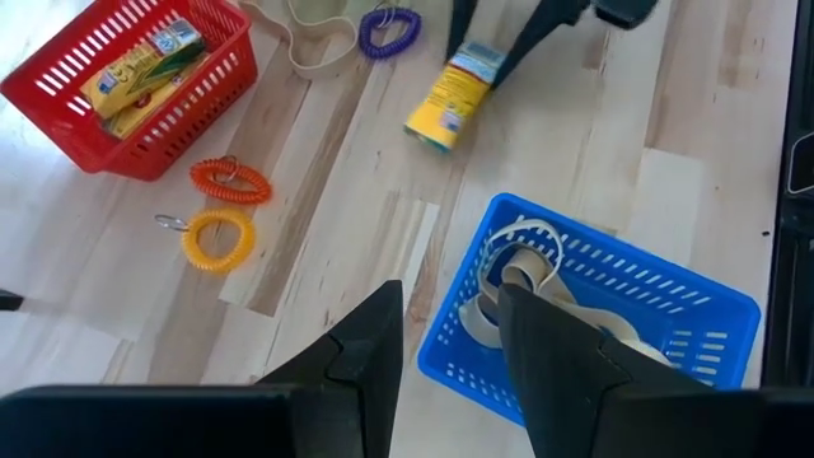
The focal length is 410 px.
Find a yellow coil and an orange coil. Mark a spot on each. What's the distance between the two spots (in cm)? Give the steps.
Yellow coil: pixel (219, 266), depth ~ 29.7 cm
Orange coil: pixel (205, 172), depth ~ 31.6 cm
Gap across the image ~ 7.4 cm
Depth gap = 31.6 - 29.7 = 1.9 cm
Distance = sqrt(gap across the image**2 + depth gap**2) = sqrt(7.4**2 + 1.9**2) = 7.6 cm
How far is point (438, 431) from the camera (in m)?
0.263
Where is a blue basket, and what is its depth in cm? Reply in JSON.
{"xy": [691, 316], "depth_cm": 24.9}
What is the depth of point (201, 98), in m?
0.306
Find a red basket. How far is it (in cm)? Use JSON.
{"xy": [117, 23], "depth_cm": 32.1}
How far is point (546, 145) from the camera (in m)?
0.312
